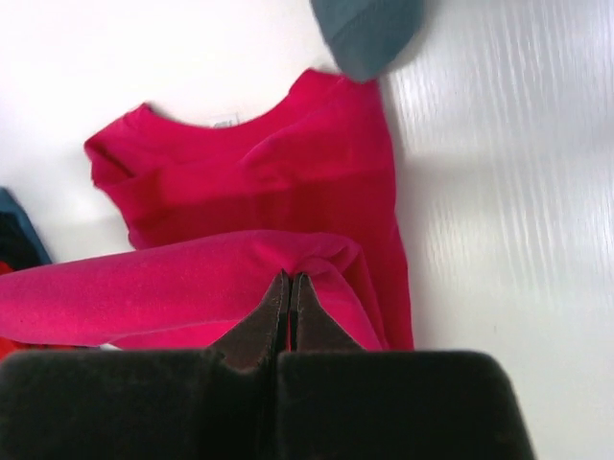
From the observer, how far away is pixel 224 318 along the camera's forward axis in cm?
16.5

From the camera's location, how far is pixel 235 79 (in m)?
0.23

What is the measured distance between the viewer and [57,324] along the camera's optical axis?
189 mm

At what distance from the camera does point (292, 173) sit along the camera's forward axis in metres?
0.23

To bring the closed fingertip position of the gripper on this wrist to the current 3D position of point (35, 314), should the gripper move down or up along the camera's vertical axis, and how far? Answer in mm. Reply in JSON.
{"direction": "down", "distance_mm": 23}

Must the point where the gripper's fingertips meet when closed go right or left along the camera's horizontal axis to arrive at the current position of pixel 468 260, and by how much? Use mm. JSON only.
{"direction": "right", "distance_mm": 94}

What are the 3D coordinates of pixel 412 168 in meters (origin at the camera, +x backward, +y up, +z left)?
(-0.202, 0.034, -0.055)

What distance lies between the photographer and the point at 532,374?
21.6 centimetres

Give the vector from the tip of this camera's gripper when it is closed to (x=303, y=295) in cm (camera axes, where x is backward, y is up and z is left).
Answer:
(3.3, 0.0, -0.4)

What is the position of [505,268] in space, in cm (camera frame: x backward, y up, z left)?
(-20.0, -2.0, -10.4)

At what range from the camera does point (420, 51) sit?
0.581ft

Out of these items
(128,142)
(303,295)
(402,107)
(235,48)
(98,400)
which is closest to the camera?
(98,400)

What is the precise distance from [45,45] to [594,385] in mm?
456

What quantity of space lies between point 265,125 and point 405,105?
87 millimetres

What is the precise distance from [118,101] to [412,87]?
0.23 meters

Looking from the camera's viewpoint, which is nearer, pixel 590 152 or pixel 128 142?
pixel 590 152

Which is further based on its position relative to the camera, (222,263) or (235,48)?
(235,48)

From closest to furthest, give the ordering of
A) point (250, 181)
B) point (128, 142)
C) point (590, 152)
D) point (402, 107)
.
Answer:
point (590, 152) → point (402, 107) → point (250, 181) → point (128, 142)

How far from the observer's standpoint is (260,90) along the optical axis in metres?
0.23

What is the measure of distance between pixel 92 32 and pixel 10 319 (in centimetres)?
21.0

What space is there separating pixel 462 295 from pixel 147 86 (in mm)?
257

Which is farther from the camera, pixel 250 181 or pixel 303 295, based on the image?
pixel 250 181

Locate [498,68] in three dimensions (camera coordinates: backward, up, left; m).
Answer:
(-0.165, 0.073, -0.084)

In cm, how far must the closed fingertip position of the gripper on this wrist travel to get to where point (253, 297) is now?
2.1

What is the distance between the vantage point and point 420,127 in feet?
0.63

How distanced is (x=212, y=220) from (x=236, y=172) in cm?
4.7

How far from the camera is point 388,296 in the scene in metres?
0.23
